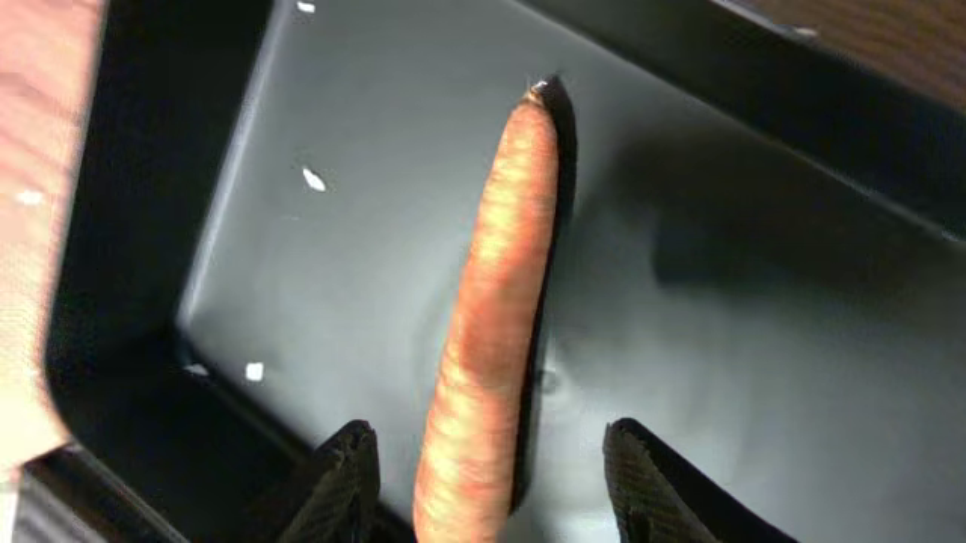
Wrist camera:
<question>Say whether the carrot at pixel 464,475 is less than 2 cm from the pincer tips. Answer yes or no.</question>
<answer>no</answer>
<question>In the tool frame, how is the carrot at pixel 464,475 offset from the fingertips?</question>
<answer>0.5 cm left; 3.5 cm down; 2.3 cm forward</answer>
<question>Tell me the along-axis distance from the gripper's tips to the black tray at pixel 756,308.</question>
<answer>about 3.0 cm</answer>
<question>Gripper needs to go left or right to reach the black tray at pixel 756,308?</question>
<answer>right</answer>
